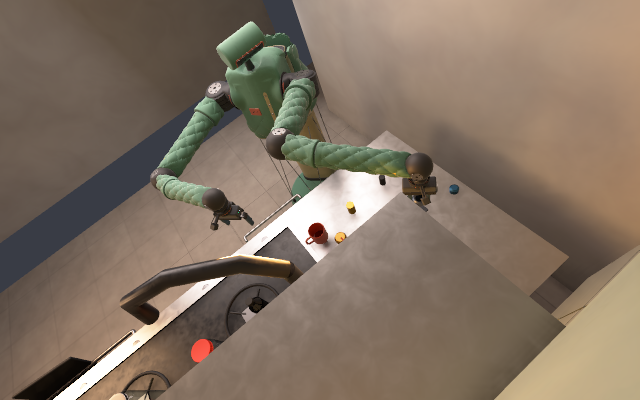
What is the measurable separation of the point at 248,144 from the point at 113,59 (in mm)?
1611

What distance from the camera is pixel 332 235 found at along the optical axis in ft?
5.154

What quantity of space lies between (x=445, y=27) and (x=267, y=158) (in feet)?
7.005

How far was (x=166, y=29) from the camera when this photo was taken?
335.2cm

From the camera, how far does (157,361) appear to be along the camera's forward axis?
1.468 metres

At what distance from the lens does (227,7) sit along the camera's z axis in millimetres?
3570

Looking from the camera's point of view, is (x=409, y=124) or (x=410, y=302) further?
(x=409, y=124)

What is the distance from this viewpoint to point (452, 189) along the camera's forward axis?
4.882 feet

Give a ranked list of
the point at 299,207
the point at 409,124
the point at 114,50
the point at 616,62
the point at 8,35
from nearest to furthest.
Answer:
the point at 616,62, the point at 299,207, the point at 409,124, the point at 8,35, the point at 114,50

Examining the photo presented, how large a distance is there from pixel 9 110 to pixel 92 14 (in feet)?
3.996

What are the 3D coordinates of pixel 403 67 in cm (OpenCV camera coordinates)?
(48.5, -77.0, 182.5)

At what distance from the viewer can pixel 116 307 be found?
9.154 feet

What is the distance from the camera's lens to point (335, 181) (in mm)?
1729

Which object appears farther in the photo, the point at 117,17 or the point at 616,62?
the point at 117,17

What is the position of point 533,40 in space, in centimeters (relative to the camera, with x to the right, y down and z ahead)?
(76.3, -57.0, 112.2)

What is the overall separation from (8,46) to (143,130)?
1337 millimetres

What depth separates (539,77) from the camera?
3.922 ft

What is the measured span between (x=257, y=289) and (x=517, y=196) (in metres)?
1.499

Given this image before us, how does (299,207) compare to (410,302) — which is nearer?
(410,302)

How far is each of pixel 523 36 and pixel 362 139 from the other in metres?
1.876

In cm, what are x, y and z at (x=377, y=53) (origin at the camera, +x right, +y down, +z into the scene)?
(35.5, -90.5, 194.2)

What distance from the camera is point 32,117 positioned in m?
3.138

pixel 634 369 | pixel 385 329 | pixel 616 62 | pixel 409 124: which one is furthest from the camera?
pixel 409 124
